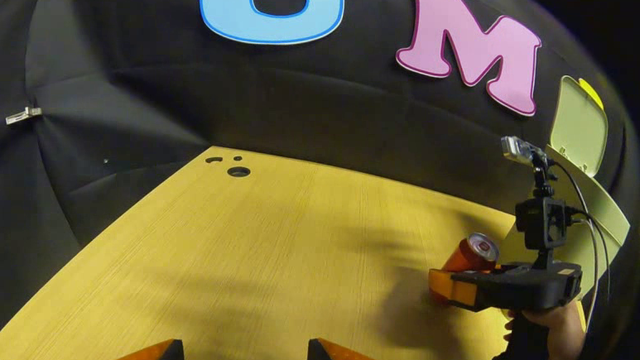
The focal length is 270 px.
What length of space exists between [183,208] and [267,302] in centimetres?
27.5

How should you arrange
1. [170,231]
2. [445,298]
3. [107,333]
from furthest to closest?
[170,231] > [445,298] > [107,333]

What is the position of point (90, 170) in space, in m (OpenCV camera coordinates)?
(-0.603, -0.062, 0.531)

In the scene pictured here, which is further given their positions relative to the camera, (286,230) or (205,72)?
(205,72)

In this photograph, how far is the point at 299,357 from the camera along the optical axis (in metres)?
0.24

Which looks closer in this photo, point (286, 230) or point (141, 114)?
point (286, 230)

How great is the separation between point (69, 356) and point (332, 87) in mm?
691

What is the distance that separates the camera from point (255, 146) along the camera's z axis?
2.319 feet

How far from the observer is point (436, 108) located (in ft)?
1.78

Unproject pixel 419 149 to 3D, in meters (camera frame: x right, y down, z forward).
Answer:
(0.246, -0.092, 0.624)

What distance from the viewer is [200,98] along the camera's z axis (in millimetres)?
597

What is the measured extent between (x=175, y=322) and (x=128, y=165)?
577mm

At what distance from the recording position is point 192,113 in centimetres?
62.8

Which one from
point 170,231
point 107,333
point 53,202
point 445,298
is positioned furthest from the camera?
point 53,202

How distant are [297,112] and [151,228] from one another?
424mm

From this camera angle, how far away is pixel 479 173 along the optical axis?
2.020 ft

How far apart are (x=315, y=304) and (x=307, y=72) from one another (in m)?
0.50

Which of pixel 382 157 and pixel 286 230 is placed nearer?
pixel 286 230

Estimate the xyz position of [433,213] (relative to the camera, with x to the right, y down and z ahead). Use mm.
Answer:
(278, 78, 603)

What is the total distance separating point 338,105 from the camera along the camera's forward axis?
0.59m

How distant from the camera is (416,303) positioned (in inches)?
13.58

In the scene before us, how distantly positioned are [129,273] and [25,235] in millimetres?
478

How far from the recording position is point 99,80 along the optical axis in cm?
47.5
